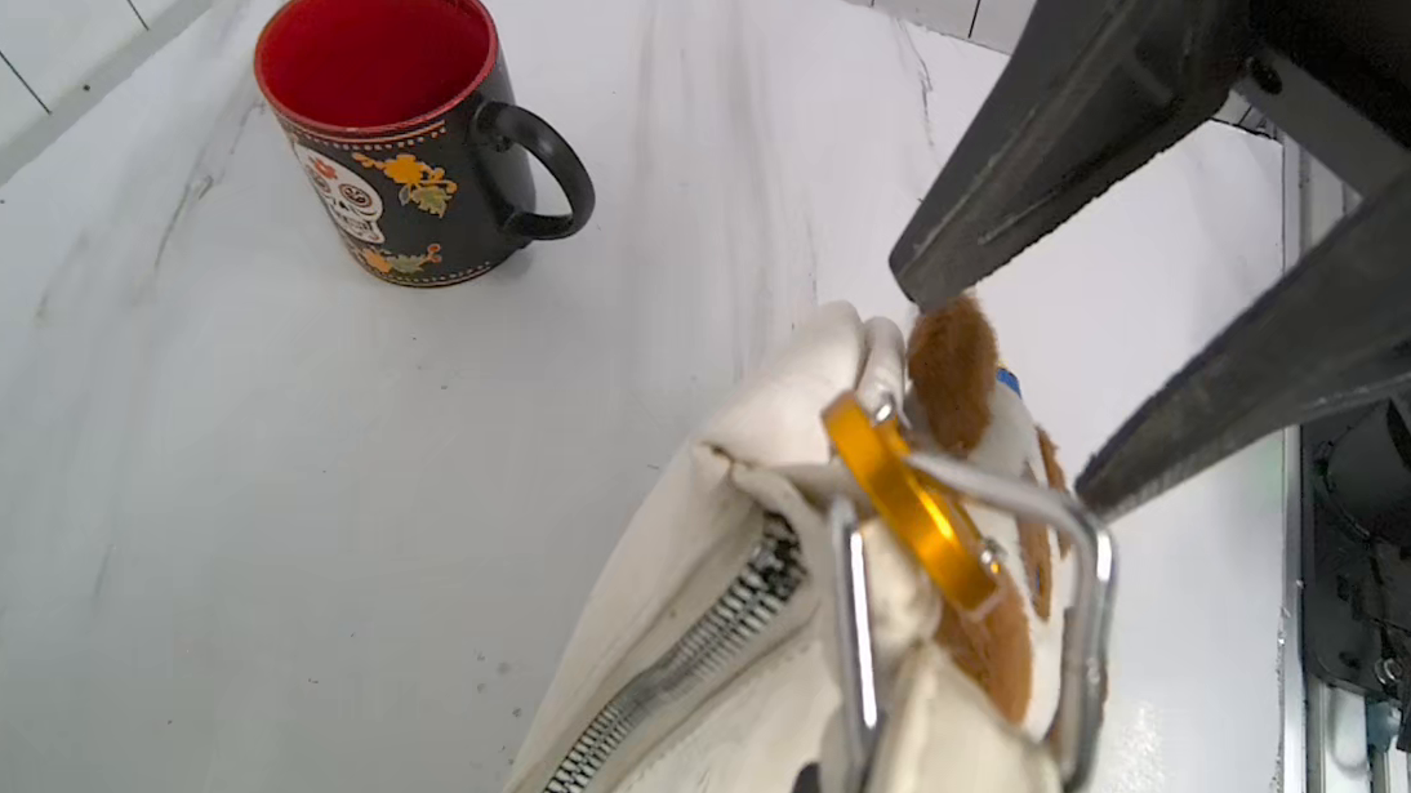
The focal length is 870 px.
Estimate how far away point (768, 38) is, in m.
0.586
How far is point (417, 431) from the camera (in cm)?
41.0
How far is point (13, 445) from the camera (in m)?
0.382
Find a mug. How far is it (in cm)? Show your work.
Position in the image: (383, 67)
Opposite edges: (311, 183), (506, 75)
Apparent size = √((506 - 311)² + (183 - 75)²) = 223 px
Physical size ≈ 9.9 cm
Distance from the camera = focal length × physical size / apparent size = 870 × 9.9 / 223 = 38.6 cm
